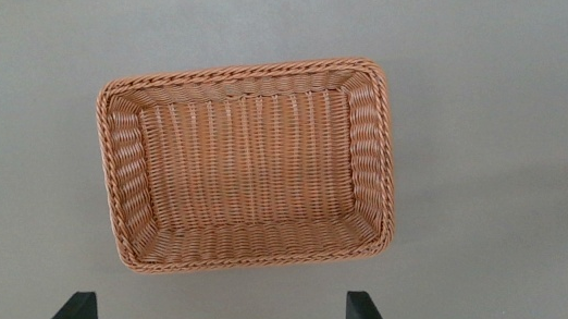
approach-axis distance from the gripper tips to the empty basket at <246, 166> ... 39.3 cm
